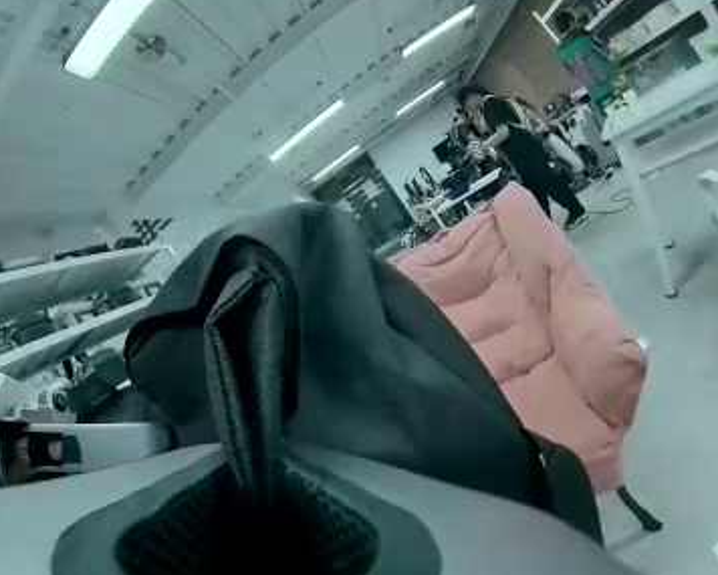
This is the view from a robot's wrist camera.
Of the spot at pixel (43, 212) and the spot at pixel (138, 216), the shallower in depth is the spot at pixel (43, 212).
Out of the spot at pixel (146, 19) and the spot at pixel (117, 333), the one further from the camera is the spot at pixel (117, 333).
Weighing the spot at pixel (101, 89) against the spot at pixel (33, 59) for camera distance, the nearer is the spot at pixel (33, 59).
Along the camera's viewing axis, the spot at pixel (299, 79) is 3.30 m out.
